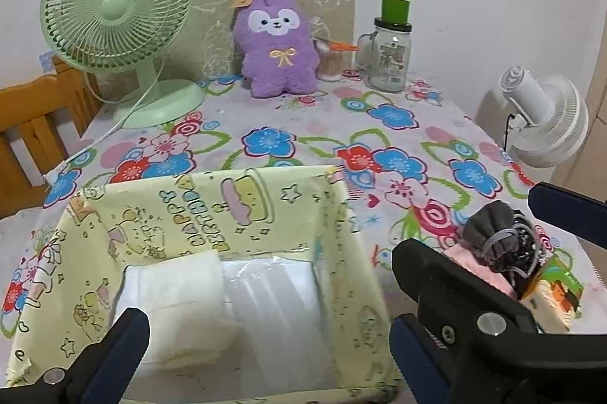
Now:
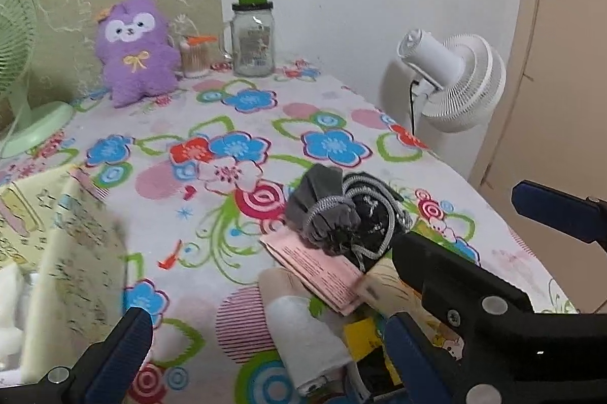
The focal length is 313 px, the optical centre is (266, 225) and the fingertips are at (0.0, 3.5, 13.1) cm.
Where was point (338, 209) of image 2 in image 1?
[512, 239]
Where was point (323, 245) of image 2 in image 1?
[493, 264]
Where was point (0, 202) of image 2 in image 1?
[230, 186]
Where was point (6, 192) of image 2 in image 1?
[241, 178]
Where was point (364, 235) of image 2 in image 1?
[518, 259]
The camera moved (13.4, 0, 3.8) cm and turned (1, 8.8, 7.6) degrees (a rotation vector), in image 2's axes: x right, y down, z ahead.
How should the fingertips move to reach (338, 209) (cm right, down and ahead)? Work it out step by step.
Same point in image 1: (512, 239)
Lens distortion: too large to triangulate
Estimated depth ≈ 20.7 cm
Right of the camera = (x − centre x) × depth / focal length = (338 − 266) × 20.7 / 313 = 4.8 cm
Down from the camera = (y − centre y) × depth / focal length = (209 − 225) × 20.7 / 313 = -1.1 cm
From the fingertips = (right, down, depth) − fingertips = (4.8, -1.1, 20.7) − (0.0, 3.5, 13.1) = (4.8, -4.6, 7.6) cm
Would the fingertips close on that exact spot? no
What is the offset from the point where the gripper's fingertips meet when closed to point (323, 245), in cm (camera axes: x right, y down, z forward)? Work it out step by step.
Same point in image 1: (493, 264)
Lens distortion: too large to triangulate
Estimated depth ≈ 22.3 cm
Right of the camera = (x − centre x) × depth / focal length = (323 − 266) × 22.3 / 313 = 4.1 cm
Down from the camera = (y − centre y) × depth / focal length = (245 − 225) × 22.3 / 313 = 1.4 cm
From the fingertips = (right, down, depth) − fingertips = (4.1, 1.4, 22.3) − (0.0, 3.5, 13.1) = (4.1, -2.1, 9.2) cm
Would the fingertips close on that exact spot? no
